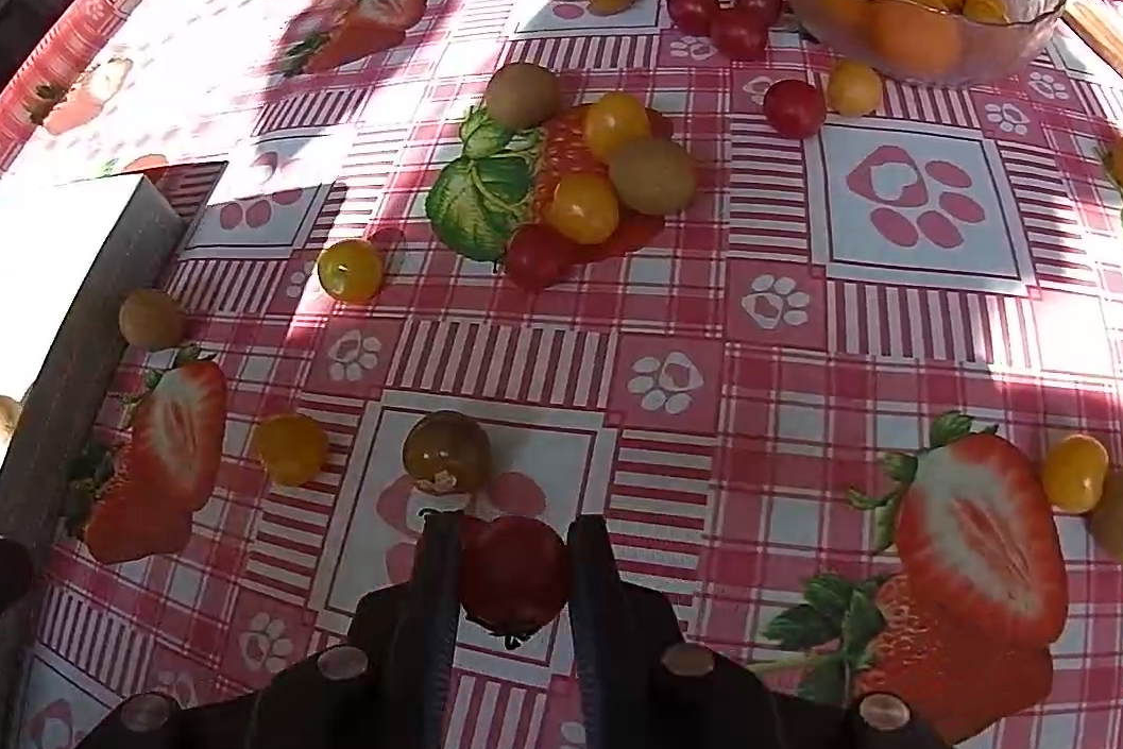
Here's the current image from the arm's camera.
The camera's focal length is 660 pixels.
**How wide must the gripper open to fit around the brownish tomato at column 445, row 449, in inches? Round it.**
1 inch

**Estimate the camera's range to the red cherry tomato at column 511, row 573. Report lengths in inches. Round it.**
4 inches

